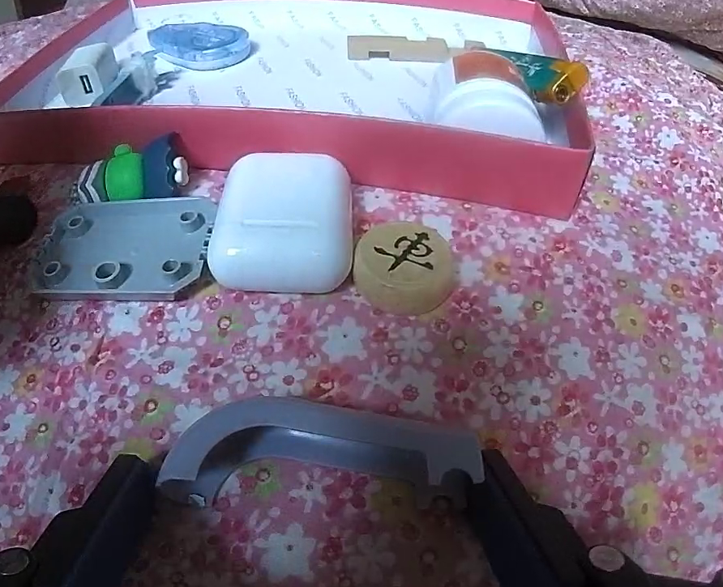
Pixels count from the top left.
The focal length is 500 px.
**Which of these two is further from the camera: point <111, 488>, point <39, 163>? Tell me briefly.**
Point <39, 163> lies farther out.

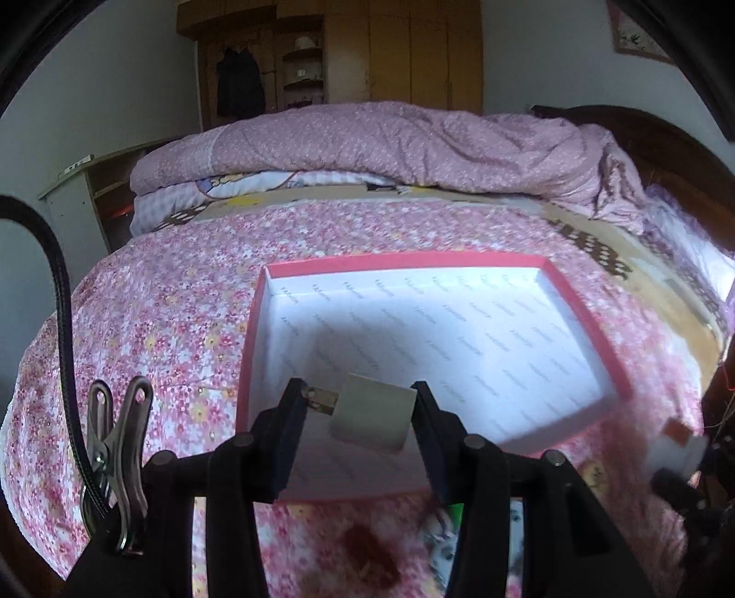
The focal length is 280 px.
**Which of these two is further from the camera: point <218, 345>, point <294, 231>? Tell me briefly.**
Point <294, 231> lies farther out.

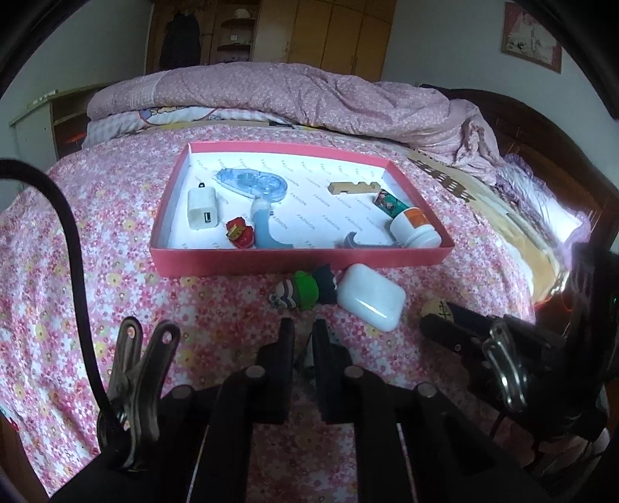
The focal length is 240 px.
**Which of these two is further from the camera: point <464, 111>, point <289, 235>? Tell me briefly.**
Point <464, 111> lies farther out.

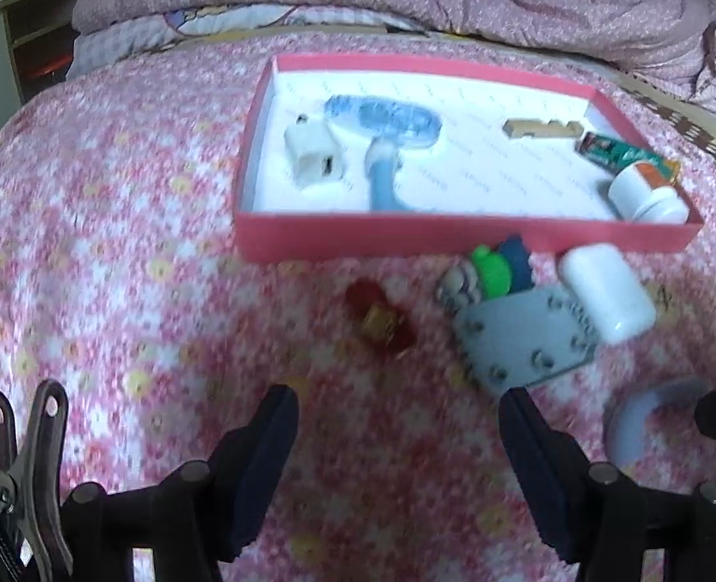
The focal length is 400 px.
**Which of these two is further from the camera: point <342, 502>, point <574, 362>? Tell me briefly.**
Point <574, 362> lies farther out.

